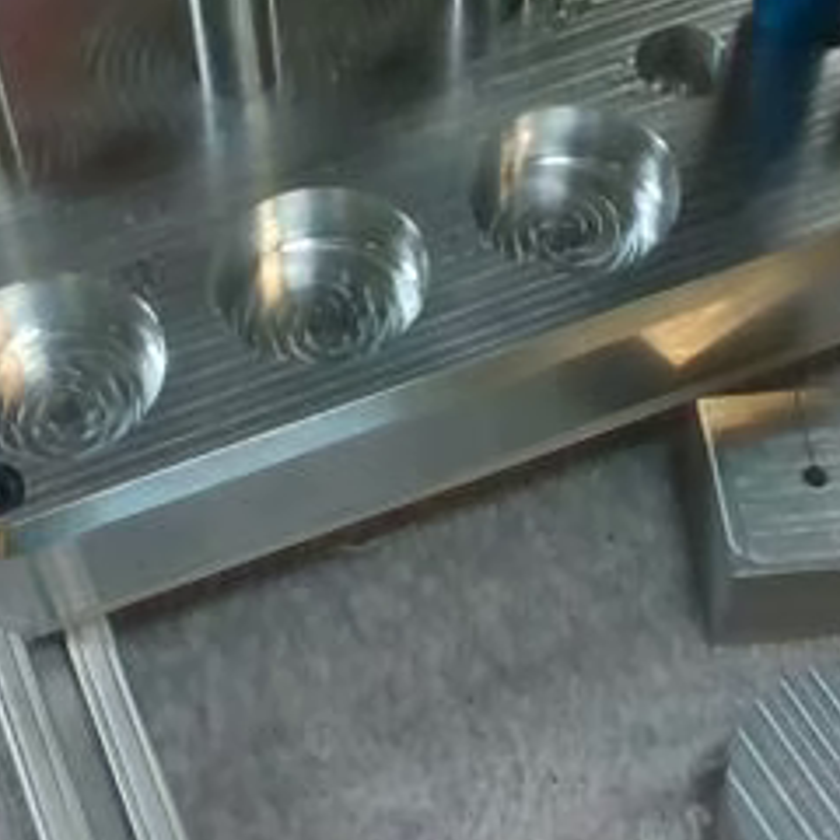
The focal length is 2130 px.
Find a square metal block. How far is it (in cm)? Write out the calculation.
Position in the image: (817, 544)
Opposite edges: (802, 393), (823, 634)
Size in the image = √((823 - 802)² + (634 - 393)²) = 242 px
Actual size ≈ 4.6 cm
Depth = focal length · actual size / size in the image = 2130 · 4.6 / 242 = 40.5 cm
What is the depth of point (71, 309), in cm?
39.4
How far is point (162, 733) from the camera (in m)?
0.41
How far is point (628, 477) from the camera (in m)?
0.44
